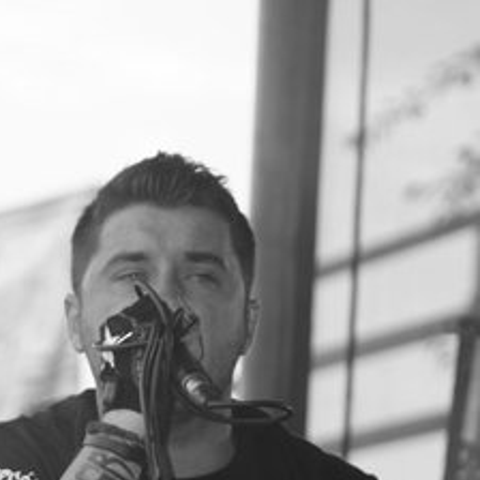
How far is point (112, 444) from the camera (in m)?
5.115
